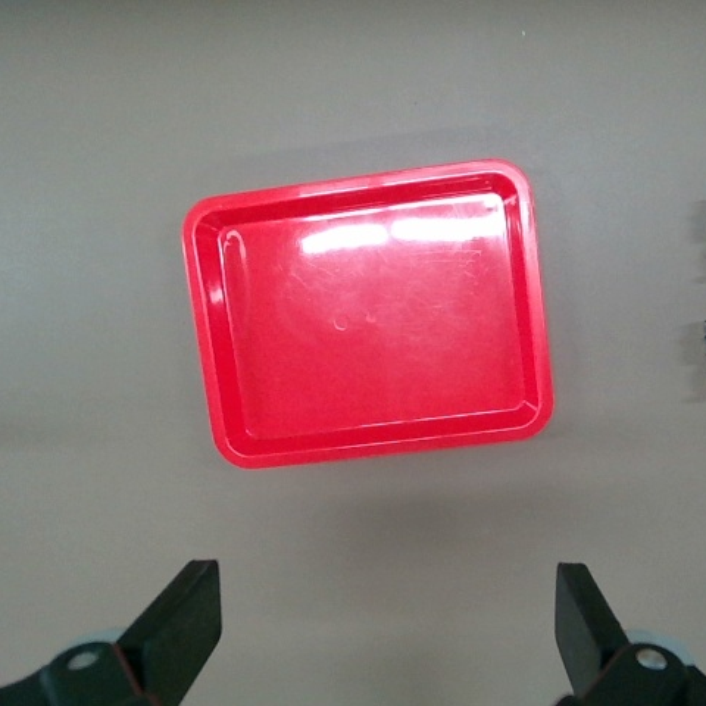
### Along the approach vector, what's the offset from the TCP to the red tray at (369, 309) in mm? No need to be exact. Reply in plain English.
411 mm from the fingertips.

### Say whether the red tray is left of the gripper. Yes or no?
yes

